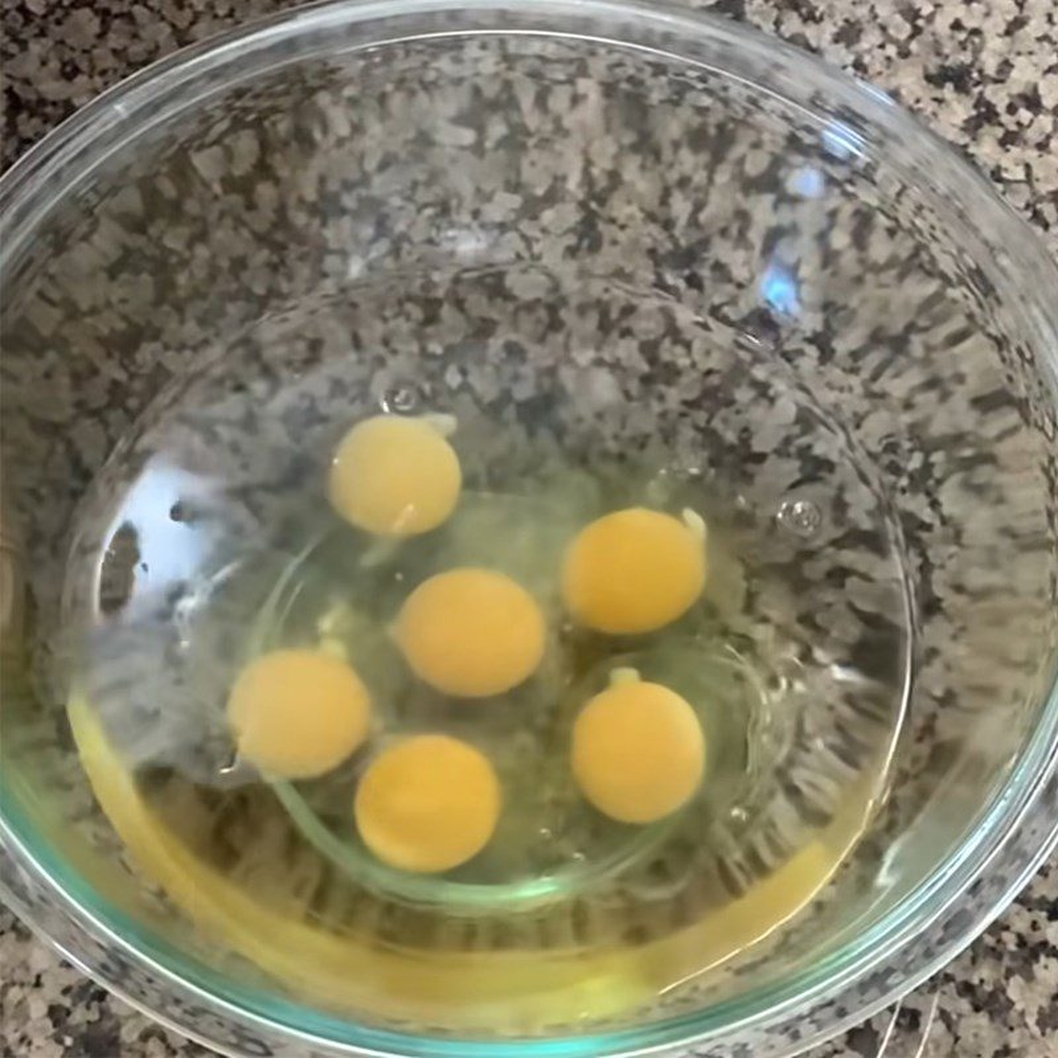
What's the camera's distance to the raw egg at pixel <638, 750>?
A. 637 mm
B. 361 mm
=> A
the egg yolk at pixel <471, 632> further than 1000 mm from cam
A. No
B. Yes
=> A
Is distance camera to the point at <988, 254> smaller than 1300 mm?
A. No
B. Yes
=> B
